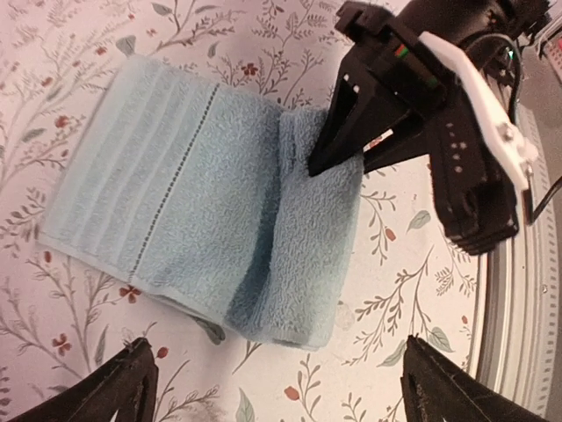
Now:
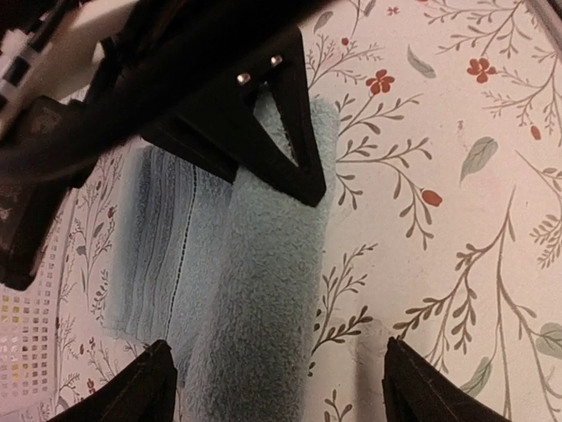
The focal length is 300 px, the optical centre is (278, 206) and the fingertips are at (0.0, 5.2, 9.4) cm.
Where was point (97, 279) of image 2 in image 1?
[18, 196]
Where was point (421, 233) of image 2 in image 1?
[380, 254]
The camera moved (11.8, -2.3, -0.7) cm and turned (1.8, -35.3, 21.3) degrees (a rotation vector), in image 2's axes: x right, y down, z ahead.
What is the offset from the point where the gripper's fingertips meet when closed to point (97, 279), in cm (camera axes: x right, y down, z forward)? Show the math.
Match in image 1: (18, 196)
Lens distortion: too large to triangulate
Depth by eye ~ 24.2 cm
Right of the camera ~ -17.0 cm
Down from the camera ~ 6.8 cm
Offset = (right, down, depth) - fingertips = (-17.0, 6.8, 24.2) - (0.0, 5.2, 9.4) = (-17.0, 1.6, 14.8) cm
Would the fingertips close on that exact spot? no
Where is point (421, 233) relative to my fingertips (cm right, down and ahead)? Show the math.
Match in image 1: (380, 254)
Lens distortion: large, but it mostly cancels out here
Without the rotation = (380, 254) rotated by (-1.8, 35.3, -21.3) degrees = (713, 181)
Shift in x = 713 - 421 = 292 px
Pixels from centre = 713 - 278 = 435 px
Depth = (focal length * move right - pixels from centre * move ahead) / shift = (300 * 11.8 - 435 * (-0.7)) / 292 = (3540 - (-304.5)) / 292 = 3844.5 / 292 = 13.2 cm
Right of the camera ~ 6.8 cm
Down from the camera ~ 1.3 cm
Offset = (right, down, depth) - fingertips = (6.8, 1.3, 13.2) - (0.0, 5.2, 9.4) = (6.8, -3.9, 3.8) cm
Would the fingertips close on that exact spot? no
